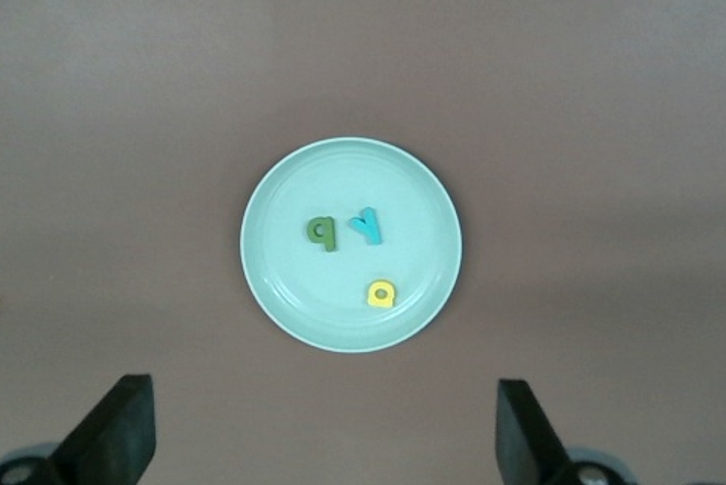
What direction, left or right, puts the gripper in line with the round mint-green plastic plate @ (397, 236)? Right.
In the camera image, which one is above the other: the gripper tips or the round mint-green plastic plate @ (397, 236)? The round mint-green plastic plate @ (397, 236).
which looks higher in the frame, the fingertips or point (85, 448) The fingertips.
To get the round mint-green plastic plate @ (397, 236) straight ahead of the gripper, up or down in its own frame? Down.
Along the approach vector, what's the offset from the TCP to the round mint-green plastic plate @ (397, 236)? 37.7 cm.
